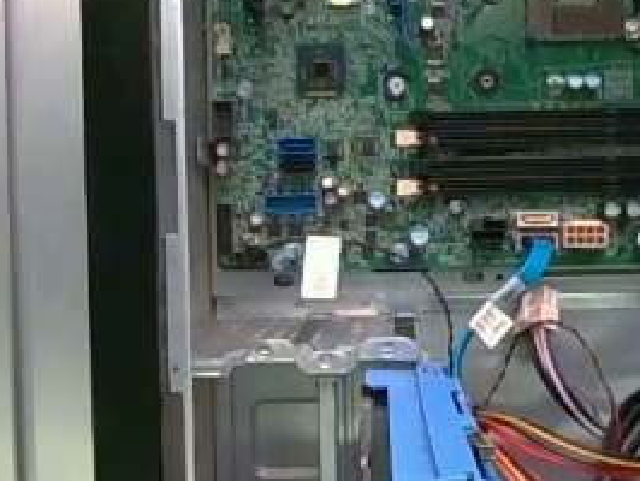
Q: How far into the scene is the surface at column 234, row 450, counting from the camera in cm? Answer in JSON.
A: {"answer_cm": 43.5}
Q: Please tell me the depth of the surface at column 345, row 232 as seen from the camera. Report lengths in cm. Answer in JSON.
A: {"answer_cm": 41.2}
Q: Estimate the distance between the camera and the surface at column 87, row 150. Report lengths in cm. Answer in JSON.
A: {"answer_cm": 26.2}
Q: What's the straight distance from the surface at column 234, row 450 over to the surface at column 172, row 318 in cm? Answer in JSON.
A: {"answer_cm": 18.1}
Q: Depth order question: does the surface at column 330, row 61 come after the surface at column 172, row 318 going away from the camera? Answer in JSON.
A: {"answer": true}
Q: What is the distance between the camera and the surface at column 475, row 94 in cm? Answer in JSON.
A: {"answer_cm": 40.6}
